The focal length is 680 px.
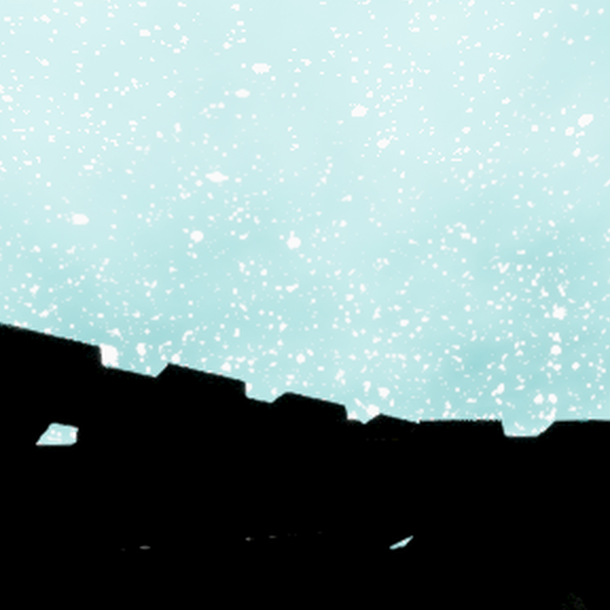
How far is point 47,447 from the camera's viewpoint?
3.43 feet

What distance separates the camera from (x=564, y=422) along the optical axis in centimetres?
131

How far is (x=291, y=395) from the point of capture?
1.54m

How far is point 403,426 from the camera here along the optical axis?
1.71 meters
